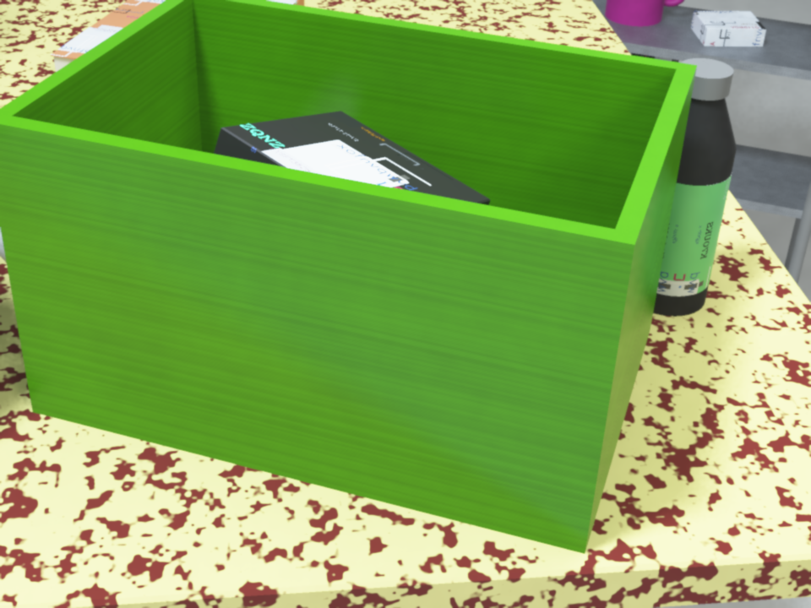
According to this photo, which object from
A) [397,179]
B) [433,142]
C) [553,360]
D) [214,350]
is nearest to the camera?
[553,360]

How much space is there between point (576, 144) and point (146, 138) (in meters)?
0.243

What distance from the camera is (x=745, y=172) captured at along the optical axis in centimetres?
182.0

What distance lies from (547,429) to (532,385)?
0.94 inches

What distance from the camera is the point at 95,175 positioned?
54.3cm

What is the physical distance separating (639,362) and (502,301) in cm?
20.0

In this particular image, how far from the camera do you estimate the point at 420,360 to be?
0.538 meters

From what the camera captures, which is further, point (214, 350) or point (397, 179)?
point (397, 179)

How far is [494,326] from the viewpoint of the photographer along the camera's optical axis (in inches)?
20.31

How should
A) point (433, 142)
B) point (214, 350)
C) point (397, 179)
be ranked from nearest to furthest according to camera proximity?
point (214, 350)
point (397, 179)
point (433, 142)

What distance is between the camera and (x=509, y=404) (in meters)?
0.535

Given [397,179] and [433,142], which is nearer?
[397,179]

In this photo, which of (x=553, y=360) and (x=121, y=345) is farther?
(x=121, y=345)

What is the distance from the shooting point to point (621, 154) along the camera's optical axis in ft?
2.175

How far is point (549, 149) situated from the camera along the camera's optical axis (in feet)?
2.216

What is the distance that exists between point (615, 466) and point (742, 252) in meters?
0.251

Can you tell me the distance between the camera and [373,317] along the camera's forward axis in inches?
21.04

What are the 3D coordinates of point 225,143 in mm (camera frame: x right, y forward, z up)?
(-90, 604, 81)

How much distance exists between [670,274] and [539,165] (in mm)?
111

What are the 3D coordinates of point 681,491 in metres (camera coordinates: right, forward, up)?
(0.139, 0.606, -0.095)

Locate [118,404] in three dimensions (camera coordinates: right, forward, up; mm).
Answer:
(-148, 617, -52)

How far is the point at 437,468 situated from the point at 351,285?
10.3 centimetres

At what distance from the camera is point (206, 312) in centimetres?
56.5
